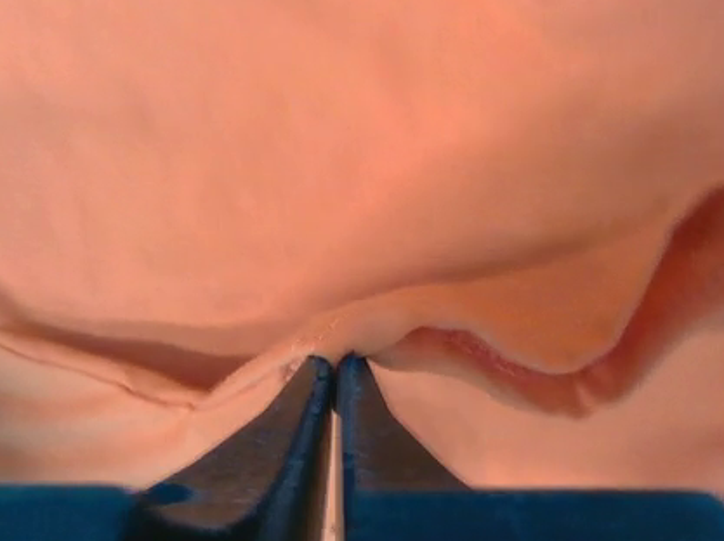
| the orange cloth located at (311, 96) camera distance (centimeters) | 18.5 |
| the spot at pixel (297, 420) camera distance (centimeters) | 10.4 |
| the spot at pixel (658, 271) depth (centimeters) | 17.6 |
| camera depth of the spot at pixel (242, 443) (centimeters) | 9.3 |
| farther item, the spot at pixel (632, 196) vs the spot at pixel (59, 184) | spot at pixel (59, 184) |
